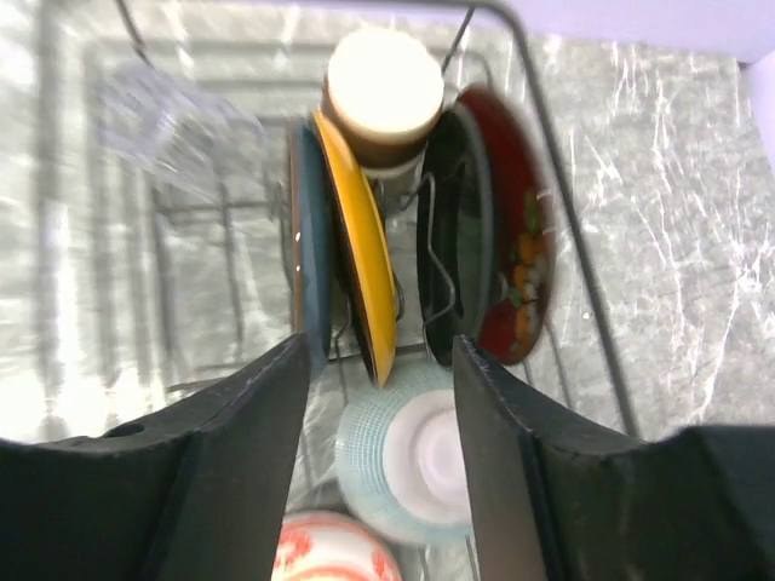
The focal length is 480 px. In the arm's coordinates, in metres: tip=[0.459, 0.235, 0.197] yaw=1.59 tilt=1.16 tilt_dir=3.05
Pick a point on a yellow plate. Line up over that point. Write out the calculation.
Yellow plate: at (369, 271)
Where the gripper would land: (327, 385)
Error right in the picture: about 0.004 m
Error up in the picture: about 0.038 m
Picture right, in the arm's axes = (cos(yaw), sin(yaw)) = (cos(1.59), sin(1.59)) = (-0.019, 1.000)
Picture up, in the arm's axes = (-sin(yaw), cos(yaw)) = (-1.000, -0.019)
Move = error right * picture right + error up * picture up = 0.004 * (-0.019, 1.000) + 0.038 * (-1.000, -0.019) = (-0.038, 0.003) m
Goal = tip + move = (0.459, 0.235) + (-0.038, 0.003) = (0.421, 0.238) m
Length of the move = sqrt((-0.038)^2 + 0.003^2) = 0.038 m
Lined up before the move (within 0.02 m)? 0.038 >= 0.02, so no
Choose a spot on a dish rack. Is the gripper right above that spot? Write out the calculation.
Dish rack: at (233, 224)
Where the gripper would land: (327, 385)
Error right in the picture: about -0.069 m
Error up in the picture: about 0.106 m
Picture right, in the arm's axes = (cos(yaw), sin(yaw)) = (cos(1.59), sin(1.59)) = (-0.019, 1.000)
Picture up, in the arm's axes = (-sin(yaw), cos(yaw)) = (-1.000, -0.019)
Move = error right * picture right + error up * picture up = -0.069 * (-0.019, 1.000) + 0.106 * (-1.000, -0.019) = (-0.105, -0.071) m
Goal = tip + move = (0.459, 0.235) + (-0.105, -0.071) = (0.354, 0.164) m
Length of the move = sqrt((-0.105)^2 + (-0.071)^2) = 0.127 m
Lined up (within 0.02 m)? 0.127 >= 0.02, so no
